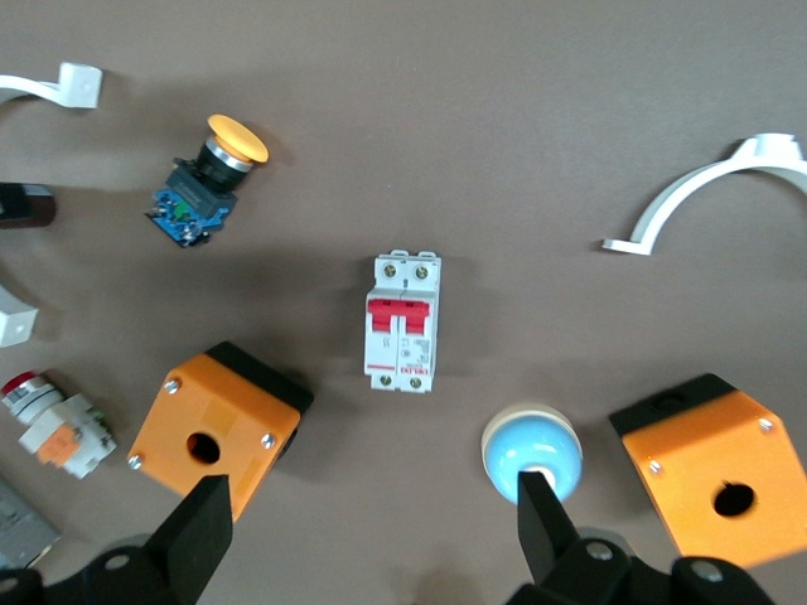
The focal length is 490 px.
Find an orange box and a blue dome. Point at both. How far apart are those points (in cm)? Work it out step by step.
Orange box: pixel (710, 470), depth ≈ 25.2 cm
Blue dome: pixel (532, 453), depth ≈ 29.0 cm
Difference in the image plane ≈ 8.3 cm
Depth difference = 29.0 − 25.2 = 3.8 cm
Total distance = √(difference in the image plane² + depth difference²) = √(8.3² + 3.8²) = 9.1 cm
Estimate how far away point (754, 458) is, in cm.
24.8
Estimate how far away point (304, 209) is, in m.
0.32
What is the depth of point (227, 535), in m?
0.15
